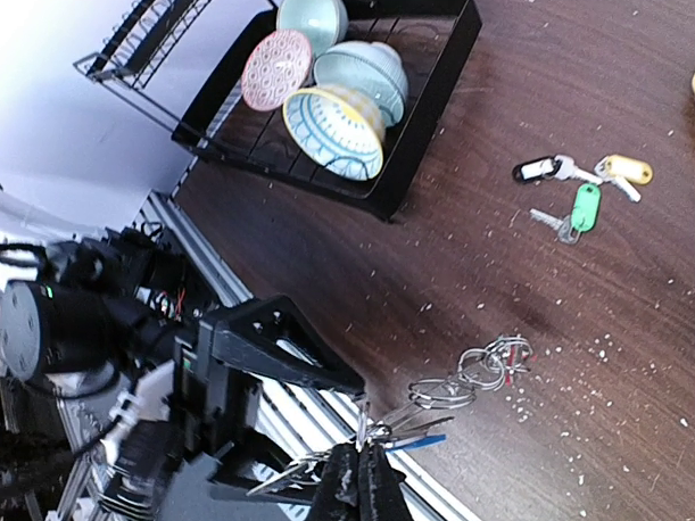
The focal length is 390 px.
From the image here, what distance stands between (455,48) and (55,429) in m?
3.227

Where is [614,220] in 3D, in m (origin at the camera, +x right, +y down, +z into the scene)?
(0.243, -0.036, 0.293)

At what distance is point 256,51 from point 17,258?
0.398 metres

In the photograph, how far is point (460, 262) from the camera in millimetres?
358

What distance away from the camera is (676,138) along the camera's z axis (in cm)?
27.1

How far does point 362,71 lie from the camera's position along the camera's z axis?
0.354 m

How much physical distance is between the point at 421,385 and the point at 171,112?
57.6 centimetres

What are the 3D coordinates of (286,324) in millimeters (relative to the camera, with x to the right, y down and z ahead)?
(-35, 37, 219)

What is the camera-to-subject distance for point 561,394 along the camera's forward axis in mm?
283

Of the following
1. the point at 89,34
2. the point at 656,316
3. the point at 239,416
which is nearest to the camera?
the point at 239,416

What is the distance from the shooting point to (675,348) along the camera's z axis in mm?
241

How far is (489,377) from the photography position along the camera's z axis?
31.7 centimetres

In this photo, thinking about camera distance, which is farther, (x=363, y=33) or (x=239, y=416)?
(x=363, y=33)

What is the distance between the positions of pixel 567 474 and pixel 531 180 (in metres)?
0.274

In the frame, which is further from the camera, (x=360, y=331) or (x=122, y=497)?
(x=360, y=331)

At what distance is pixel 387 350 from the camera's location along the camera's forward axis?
37.1 centimetres

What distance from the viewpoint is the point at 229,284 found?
497mm

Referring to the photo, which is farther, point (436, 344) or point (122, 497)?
point (436, 344)

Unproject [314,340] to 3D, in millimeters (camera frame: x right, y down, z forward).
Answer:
(-19, 46, 217)

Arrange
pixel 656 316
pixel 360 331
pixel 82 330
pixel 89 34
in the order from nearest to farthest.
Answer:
pixel 82 330 < pixel 656 316 < pixel 360 331 < pixel 89 34

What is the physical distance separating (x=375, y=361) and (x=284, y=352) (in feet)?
0.665

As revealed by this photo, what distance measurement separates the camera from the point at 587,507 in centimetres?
24.2

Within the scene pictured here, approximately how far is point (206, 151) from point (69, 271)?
0.304 meters
